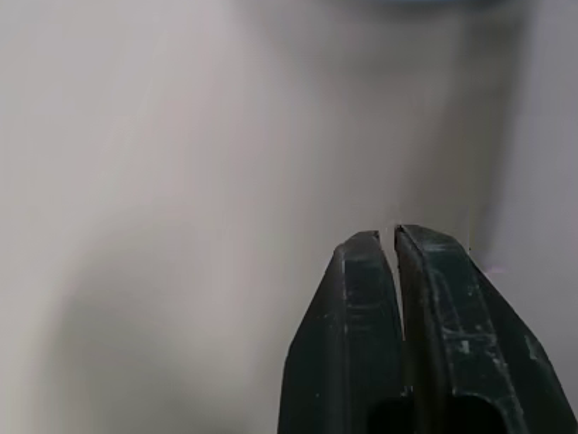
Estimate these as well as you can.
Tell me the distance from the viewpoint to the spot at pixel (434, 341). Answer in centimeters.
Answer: About 6.8cm from the camera.
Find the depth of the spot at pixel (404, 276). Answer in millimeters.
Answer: About 86mm from the camera.
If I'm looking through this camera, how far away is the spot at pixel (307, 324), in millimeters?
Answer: About 73mm from the camera.
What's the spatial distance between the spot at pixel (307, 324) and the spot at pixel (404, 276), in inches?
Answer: I'd say 0.8in.
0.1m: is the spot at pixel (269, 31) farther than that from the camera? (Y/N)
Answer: Y
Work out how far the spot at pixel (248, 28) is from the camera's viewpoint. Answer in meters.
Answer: Somewhere near 0.222m.
